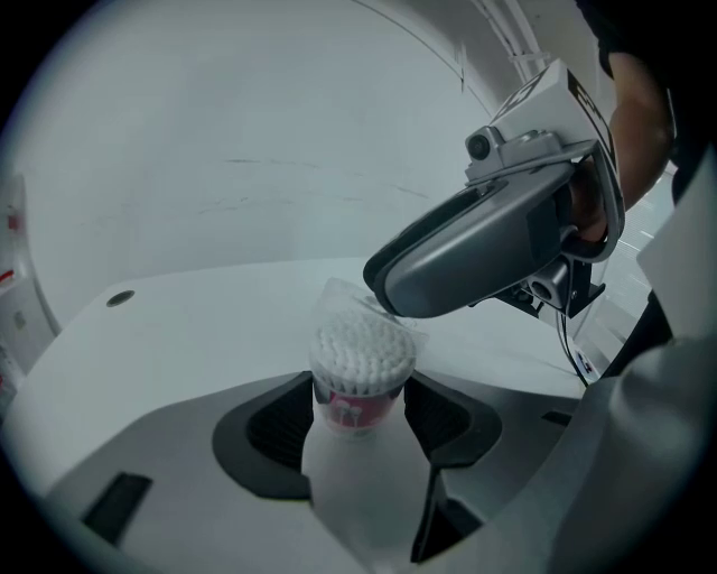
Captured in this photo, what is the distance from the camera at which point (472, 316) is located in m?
0.286

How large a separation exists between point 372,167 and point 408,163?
22.8cm

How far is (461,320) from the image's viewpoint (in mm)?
274

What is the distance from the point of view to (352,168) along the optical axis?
0.603m

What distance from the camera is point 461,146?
840 mm

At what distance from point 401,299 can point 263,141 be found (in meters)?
0.686

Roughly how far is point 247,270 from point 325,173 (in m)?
0.466

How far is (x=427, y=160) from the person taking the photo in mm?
764

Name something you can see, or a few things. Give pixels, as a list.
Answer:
- white swab heads [360,349]
- clear lid [357,306]

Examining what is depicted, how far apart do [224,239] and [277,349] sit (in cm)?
52.9

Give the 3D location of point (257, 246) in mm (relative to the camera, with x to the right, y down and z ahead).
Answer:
(-365, -151, 546)

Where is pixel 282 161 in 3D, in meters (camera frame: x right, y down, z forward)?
(-0.261, -0.433, 0.473)

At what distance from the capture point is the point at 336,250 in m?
0.720

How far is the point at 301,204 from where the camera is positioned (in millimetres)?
570

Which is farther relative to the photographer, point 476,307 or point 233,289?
point 476,307

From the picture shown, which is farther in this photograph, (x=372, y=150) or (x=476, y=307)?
(x=372, y=150)

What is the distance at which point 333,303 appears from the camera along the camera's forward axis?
0.279 meters

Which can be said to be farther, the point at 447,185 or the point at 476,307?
the point at 447,185
